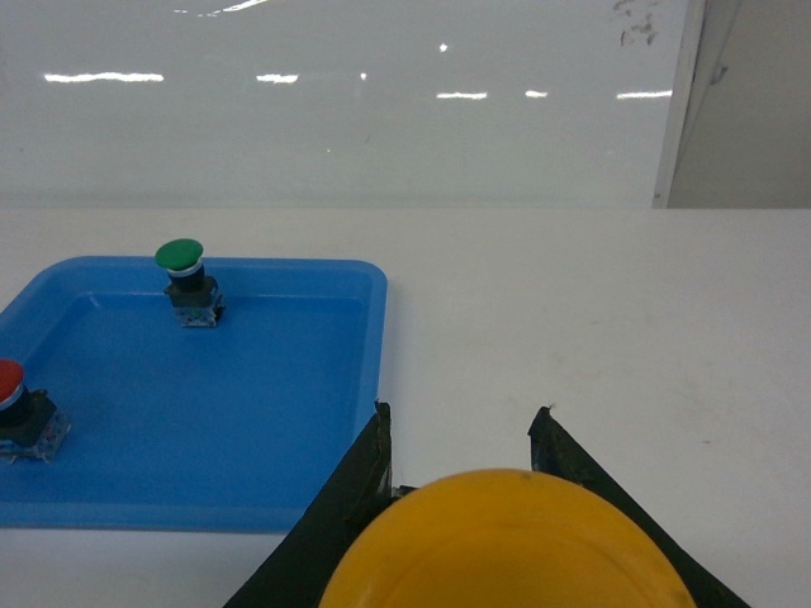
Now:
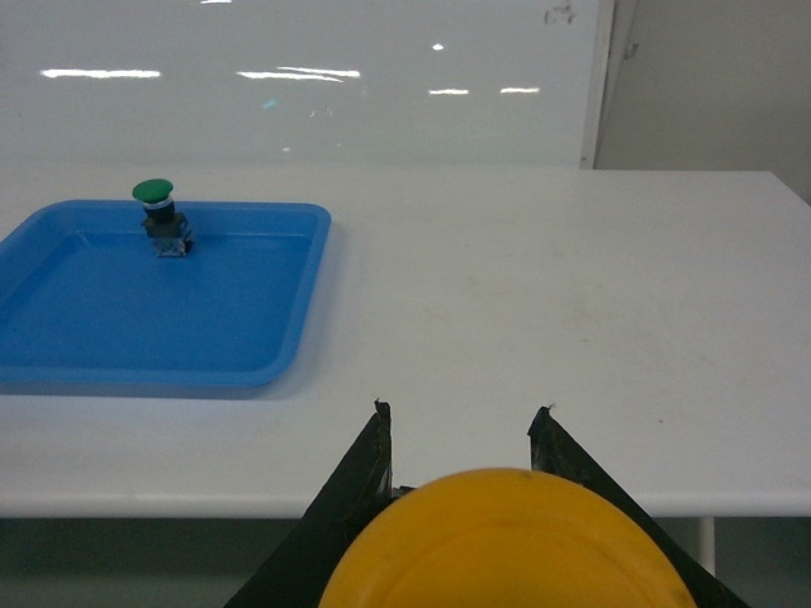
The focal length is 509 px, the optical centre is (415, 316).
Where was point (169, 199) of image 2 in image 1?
[198, 264]
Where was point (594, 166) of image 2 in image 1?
[670, 203]
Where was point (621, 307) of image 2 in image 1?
[741, 393]
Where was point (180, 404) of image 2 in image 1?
[222, 542]
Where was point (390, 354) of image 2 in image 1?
[475, 463]
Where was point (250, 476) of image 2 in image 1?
out of view
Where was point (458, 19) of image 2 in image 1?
[522, 40]
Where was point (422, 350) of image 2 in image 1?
[513, 457]
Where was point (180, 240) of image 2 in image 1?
[210, 308]
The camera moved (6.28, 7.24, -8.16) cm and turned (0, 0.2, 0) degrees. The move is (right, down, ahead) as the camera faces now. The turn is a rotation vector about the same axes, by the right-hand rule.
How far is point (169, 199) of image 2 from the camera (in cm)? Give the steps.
In image 1: (198, 264)
Lens distortion: small
With the camera's turn undone = (198, 264) rotated by (0, -0.2, 0) degrees = (196, 264)
Disparity in y = 264 - 199 = 65 px
Pixels from centre = 264 - 316 = -52 px
Depth = (focal length * move down - pixels from centre * move ahead) / disparity = (509 * 7.24 - (-52) * (-8.16)) / 65 = (3685.16 - 424.32) / 65 = 3260.84 / 65 = 50.2 cm
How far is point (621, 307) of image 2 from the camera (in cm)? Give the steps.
In image 1: (741, 393)
Lens distortion: small
With the camera's turn undone = (741, 393) rotated by (0, -0.2, 0) degrees = (739, 393)
Disparity in x = 739 - 621 = 118 px
Pixels from centre = 739 - 415 = 324 px
Depth = (focal length * move right - pixels from centre * move ahead) / disparity = (509 * 6.28 - 324 * (-8.16)) / 118 = (3196.52 - (-2643.84)) / 118 = 5840.36 / 118 = 49.5 cm
